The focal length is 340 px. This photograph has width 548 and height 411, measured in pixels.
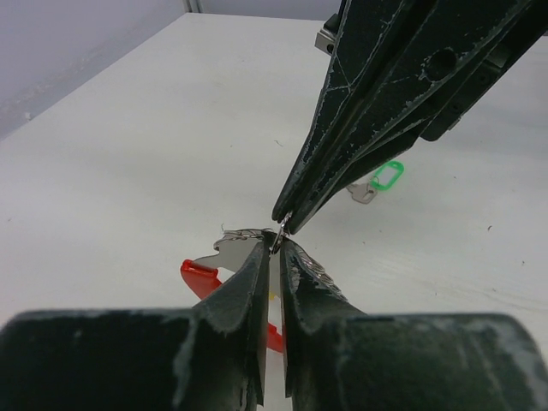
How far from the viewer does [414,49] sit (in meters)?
0.098

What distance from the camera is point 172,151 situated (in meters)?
0.420

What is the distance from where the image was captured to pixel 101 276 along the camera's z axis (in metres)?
0.307

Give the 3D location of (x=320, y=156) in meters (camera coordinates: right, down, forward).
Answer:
(0.015, -0.018, 0.122)

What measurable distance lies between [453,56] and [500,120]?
374 mm

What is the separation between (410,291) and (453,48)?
215 mm

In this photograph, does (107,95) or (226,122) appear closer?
(226,122)

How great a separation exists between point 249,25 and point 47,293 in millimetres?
595

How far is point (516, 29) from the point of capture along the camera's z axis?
0.376 feet

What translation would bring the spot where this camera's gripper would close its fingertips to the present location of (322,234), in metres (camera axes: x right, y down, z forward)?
(0.043, 0.008, 0.164)

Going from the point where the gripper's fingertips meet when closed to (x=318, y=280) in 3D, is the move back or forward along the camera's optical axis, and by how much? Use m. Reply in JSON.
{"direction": "back", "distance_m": 0.050}

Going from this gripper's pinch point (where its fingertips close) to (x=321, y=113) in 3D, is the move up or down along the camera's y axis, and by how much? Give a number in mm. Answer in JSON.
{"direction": "up", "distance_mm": 51}

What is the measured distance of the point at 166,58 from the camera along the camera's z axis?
23.87 inches

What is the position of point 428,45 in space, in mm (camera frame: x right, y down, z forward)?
(43, -46, 96)

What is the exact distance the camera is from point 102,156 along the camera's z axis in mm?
429

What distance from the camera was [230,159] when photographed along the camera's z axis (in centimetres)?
39.7

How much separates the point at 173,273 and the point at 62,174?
0.230 m

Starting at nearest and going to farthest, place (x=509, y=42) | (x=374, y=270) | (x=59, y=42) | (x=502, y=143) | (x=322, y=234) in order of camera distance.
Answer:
(x=509, y=42)
(x=374, y=270)
(x=322, y=234)
(x=502, y=143)
(x=59, y=42)

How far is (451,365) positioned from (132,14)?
0.802 meters

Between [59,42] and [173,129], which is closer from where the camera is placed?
[173,129]

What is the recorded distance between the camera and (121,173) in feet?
1.319

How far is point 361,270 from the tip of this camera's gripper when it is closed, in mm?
158

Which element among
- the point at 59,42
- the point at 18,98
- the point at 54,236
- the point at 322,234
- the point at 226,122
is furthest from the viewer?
the point at 59,42

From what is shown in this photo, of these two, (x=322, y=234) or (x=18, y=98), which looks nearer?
(x=322, y=234)

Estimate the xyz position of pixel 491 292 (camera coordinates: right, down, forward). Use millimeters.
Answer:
(167, 69, 260)

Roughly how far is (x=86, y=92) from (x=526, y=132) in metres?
0.635

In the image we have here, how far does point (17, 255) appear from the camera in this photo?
33.4 centimetres
